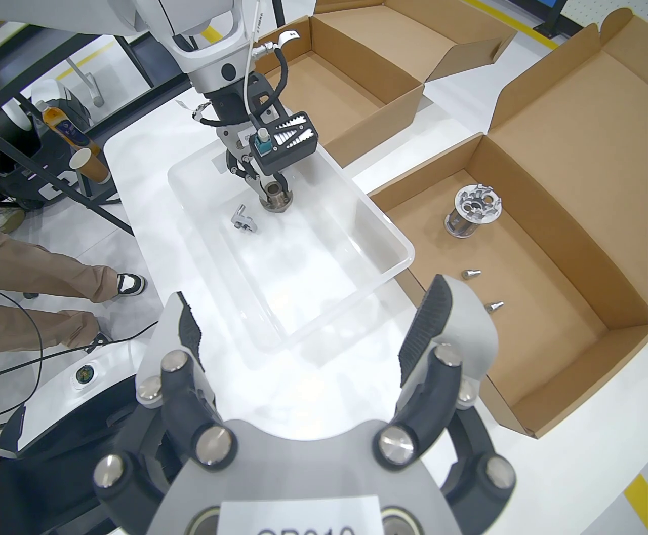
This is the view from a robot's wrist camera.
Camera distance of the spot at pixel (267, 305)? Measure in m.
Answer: approximately 0.352 m
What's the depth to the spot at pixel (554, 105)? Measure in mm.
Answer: approximately 289 mm
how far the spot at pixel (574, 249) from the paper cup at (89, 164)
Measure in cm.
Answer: approximately 113.8 cm
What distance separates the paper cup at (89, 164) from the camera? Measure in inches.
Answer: approximately 27.4 in
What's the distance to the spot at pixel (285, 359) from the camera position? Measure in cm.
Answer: approximately 32.7 cm
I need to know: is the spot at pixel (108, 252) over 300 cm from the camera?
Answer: no
